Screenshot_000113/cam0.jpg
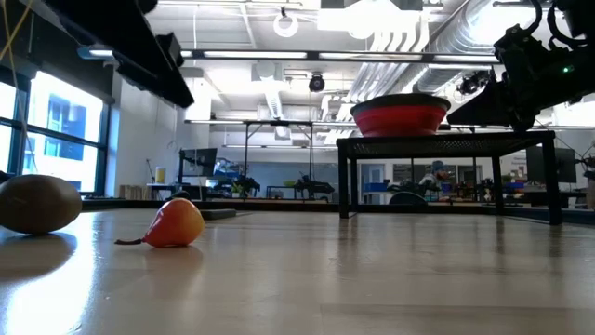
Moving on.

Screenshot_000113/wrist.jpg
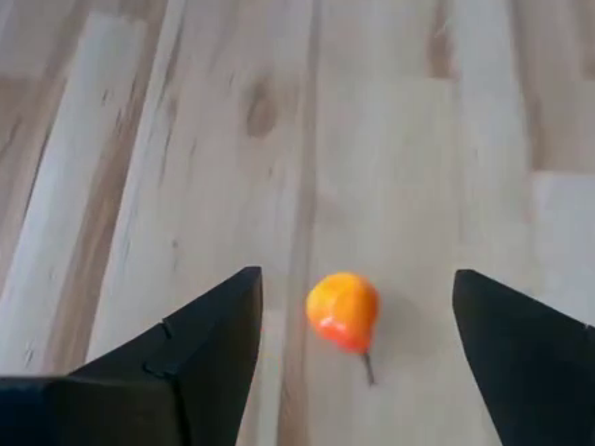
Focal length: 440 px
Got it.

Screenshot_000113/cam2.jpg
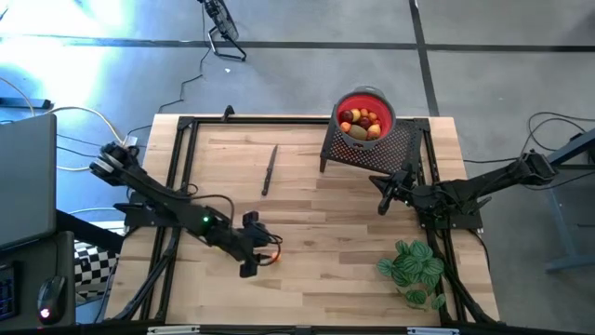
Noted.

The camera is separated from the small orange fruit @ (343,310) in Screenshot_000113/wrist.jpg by 19 cm.
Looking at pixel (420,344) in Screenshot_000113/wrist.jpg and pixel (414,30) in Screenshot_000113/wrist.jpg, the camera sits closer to pixel (420,344) in Screenshot_000113/wrist.jpg.
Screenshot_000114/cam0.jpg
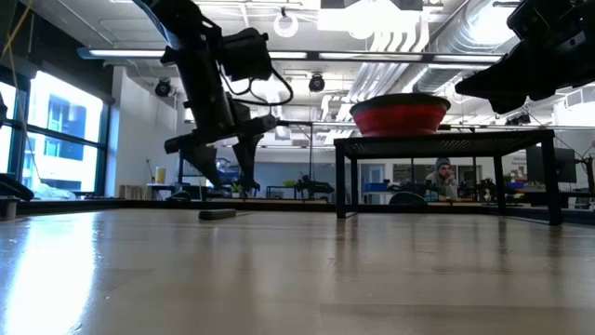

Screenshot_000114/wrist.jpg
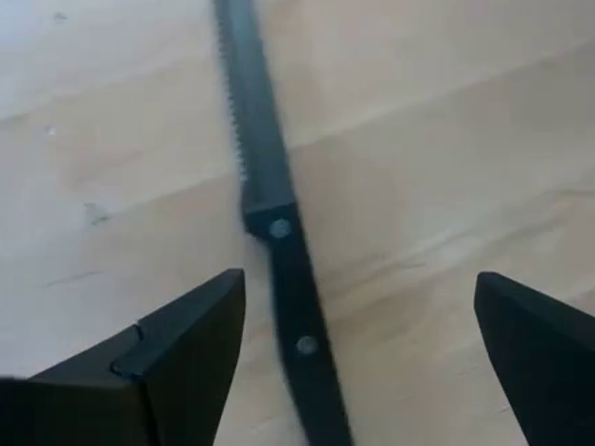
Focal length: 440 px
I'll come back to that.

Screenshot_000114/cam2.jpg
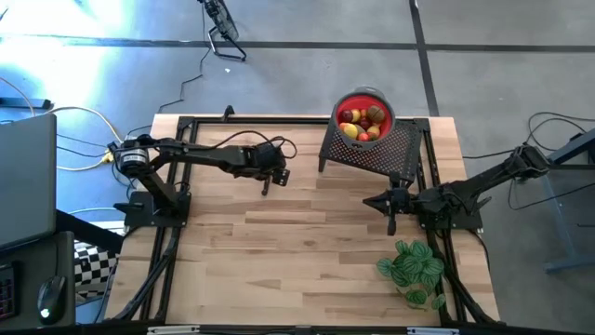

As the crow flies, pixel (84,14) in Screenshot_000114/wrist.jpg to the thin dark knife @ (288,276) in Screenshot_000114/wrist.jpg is 12 cm.
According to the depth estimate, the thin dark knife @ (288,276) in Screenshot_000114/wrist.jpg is 15 cm from the camera.
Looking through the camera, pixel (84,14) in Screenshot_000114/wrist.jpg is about 16 cm away.
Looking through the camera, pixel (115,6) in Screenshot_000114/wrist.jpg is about 16 cm away.
